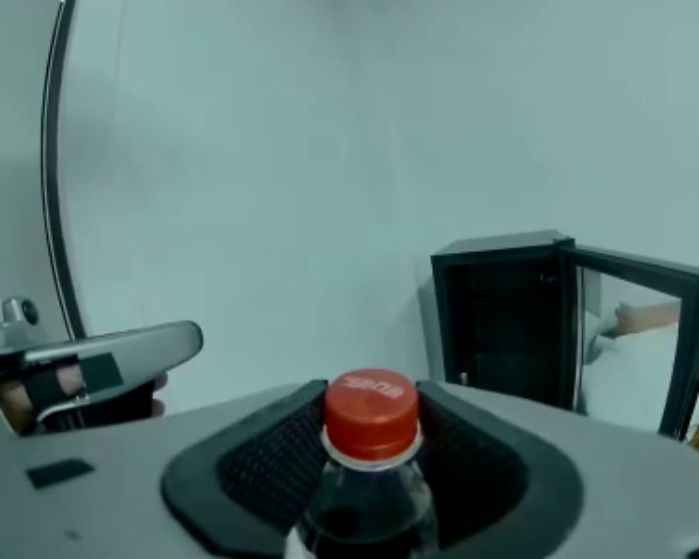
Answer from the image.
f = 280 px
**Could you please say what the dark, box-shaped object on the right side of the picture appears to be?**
It appears to be a small black fridge with its door open.

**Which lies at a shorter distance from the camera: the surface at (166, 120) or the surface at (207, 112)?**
the surface at (166, 120)

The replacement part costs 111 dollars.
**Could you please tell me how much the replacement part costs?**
The replacement part costs 111 dollars.

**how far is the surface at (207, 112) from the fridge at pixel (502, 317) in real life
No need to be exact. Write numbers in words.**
one hundred eleven centimetres

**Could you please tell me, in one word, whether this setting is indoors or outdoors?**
Indoors

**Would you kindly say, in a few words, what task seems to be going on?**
Gripping a bottle

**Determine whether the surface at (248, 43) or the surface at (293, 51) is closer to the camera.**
the surface at (248, 43)

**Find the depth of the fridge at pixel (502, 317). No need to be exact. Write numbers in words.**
ninety-three centimetres

